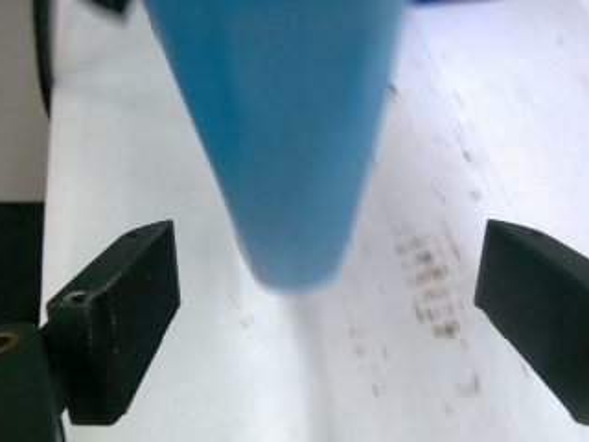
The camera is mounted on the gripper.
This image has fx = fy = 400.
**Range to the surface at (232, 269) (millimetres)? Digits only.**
251

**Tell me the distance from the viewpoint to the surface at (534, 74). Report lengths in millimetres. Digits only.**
316

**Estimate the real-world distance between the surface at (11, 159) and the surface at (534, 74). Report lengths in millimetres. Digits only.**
1200

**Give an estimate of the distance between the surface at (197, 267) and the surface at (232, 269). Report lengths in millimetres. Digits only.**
22

